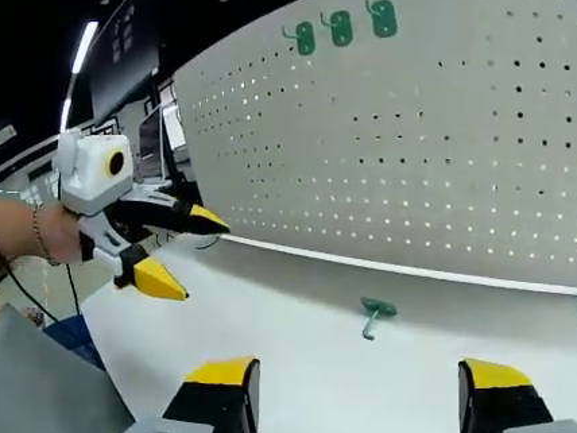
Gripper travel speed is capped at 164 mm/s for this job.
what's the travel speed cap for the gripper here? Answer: The cap is 164 mm/s.
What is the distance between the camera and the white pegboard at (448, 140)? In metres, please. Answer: 0.250 m
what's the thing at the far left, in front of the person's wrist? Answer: It's a white and black hand-held gripper with yellow fingertips.
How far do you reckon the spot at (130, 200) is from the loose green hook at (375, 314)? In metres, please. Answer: 0.298 m
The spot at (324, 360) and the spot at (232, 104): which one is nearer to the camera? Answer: The spot at (324, 360)
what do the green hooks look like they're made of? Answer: They look like plastic.
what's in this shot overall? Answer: A wrist or gripper camera view of a white table and a pegboard with green hooks, with a hand holding a yellow-tipped gripper at the left.
